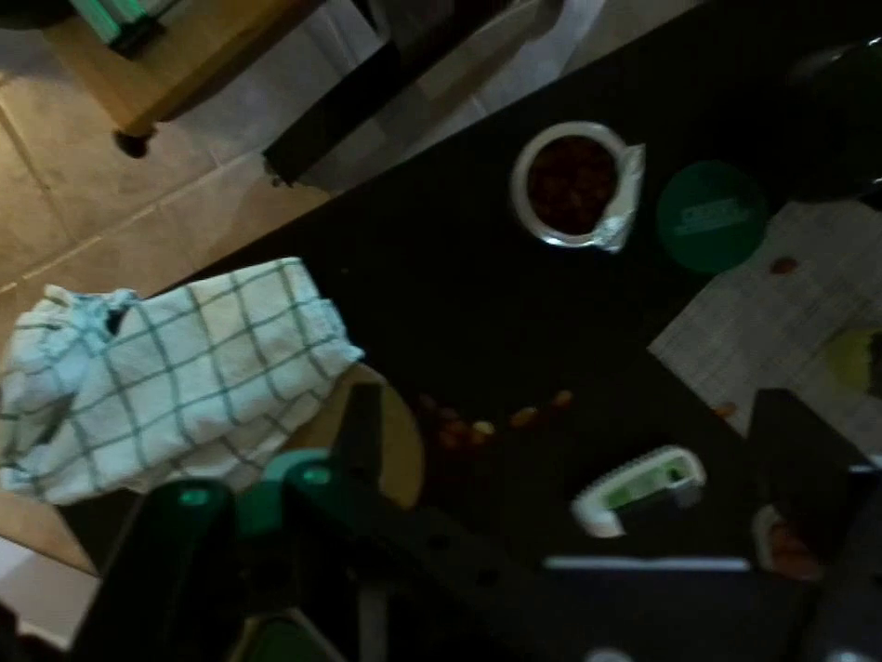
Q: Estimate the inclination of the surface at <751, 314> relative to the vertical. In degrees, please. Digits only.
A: 89
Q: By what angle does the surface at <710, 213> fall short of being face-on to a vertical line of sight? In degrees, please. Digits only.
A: 1
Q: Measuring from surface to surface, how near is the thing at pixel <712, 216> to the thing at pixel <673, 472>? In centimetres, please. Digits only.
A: 13.9
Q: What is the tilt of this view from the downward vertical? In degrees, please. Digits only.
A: 8
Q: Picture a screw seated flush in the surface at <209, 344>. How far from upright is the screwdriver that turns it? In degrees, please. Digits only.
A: 21
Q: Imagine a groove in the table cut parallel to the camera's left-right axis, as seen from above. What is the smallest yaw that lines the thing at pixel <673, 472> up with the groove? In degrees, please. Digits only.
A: 23
